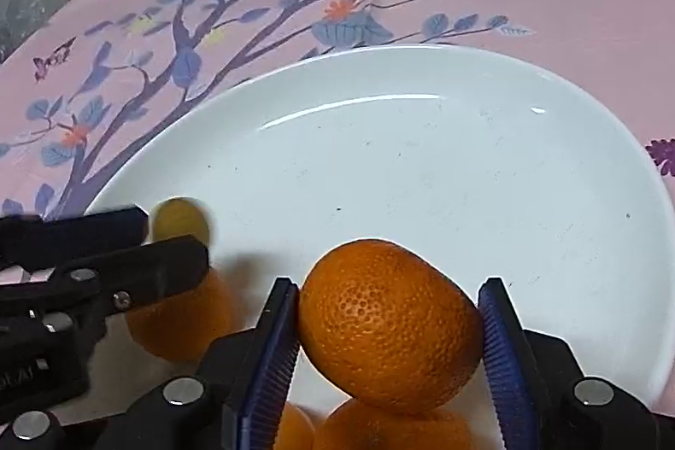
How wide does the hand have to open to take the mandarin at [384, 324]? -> Roughly 0.041 m
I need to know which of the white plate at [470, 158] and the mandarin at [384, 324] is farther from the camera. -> The white plate
